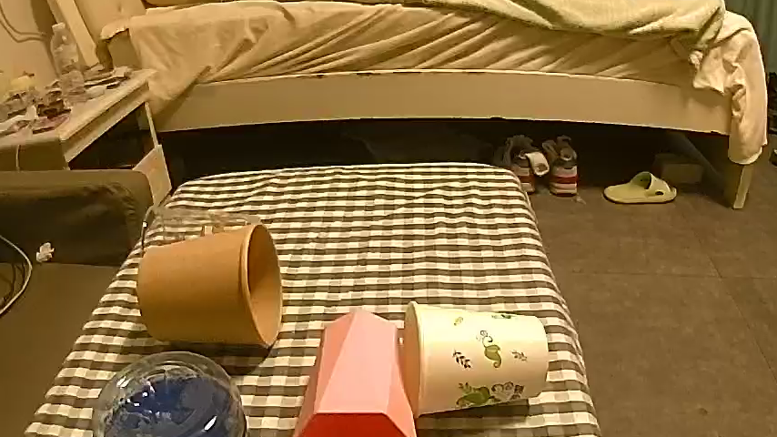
- Toward the cluttered nightstand located at (104, 131), how far does the brown paper cup located at (210, 288) need to go in each camera direction: left/right, up/down, forward/back? A rough figure will do.
- Left: 22 inches, up: 16 inches, forward: 33 inches
- Suppose the fingers open to 1.9 inches. Is the brown paper cup too wide to slip between them?
- Yep
- Thinking about the blue plastic bottle, would the brown paper cup need to go farther away from the camera or closer to the camera to end up in the same spot?
- Closer
